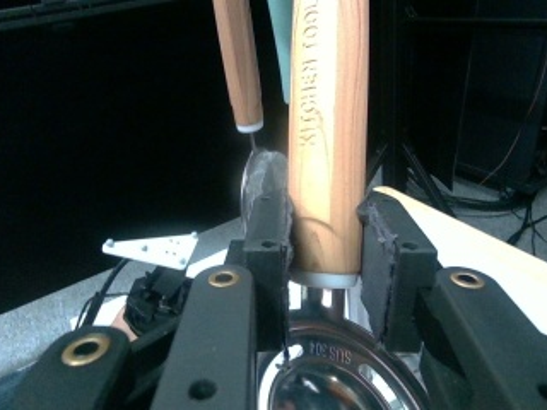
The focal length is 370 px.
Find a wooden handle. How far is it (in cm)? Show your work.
Location: (240, 96)
Opposite edges: (225, 67), (255, 62)
Size in pixels = √((255 − 225)² + (67 − 62)²) = 30 px
Actual size ≈ 1.7 cm
Distance from the camera = focal length × actual size / size in pixels = 370 × 1.7 / 30 = 21.0 cm
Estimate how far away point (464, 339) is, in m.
0.06
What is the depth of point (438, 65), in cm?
135.4
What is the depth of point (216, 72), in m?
1.18
